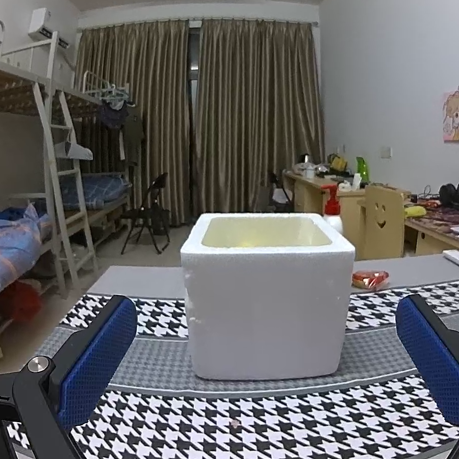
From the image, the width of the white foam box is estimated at 169 millimetres.
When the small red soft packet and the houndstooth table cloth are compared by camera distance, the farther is the small red soft packet.
